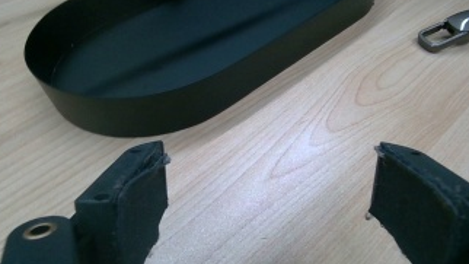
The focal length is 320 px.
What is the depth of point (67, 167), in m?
0.174
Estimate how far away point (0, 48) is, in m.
0.258
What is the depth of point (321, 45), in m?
0.234
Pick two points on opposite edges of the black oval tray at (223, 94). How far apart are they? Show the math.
Actual size: about 18.5 cm
Edges: (24, 53), (309, 53)
Size in pixels = 309 - 24 = 285 px
